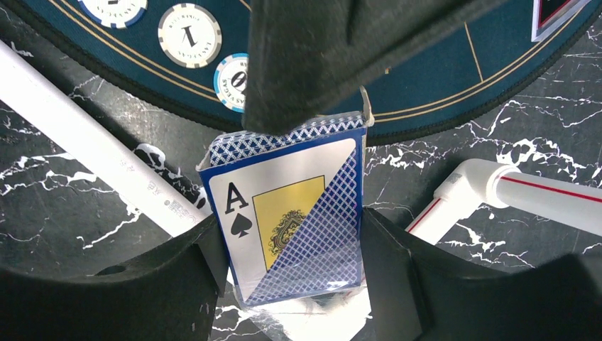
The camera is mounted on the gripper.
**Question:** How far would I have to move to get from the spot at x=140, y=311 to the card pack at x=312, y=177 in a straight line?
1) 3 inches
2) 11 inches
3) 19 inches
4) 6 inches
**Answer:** 1

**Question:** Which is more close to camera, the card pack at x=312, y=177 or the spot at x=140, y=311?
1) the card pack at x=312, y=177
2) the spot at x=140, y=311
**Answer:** 2

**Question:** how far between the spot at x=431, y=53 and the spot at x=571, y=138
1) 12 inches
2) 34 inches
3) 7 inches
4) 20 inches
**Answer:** 3

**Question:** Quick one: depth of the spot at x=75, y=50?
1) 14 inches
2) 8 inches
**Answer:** 2

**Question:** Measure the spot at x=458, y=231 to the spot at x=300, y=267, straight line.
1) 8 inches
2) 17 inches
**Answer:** 1

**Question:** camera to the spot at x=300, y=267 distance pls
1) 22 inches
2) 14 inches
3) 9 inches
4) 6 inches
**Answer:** 4

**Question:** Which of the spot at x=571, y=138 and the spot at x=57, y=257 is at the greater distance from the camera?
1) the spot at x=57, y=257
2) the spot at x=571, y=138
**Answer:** 2

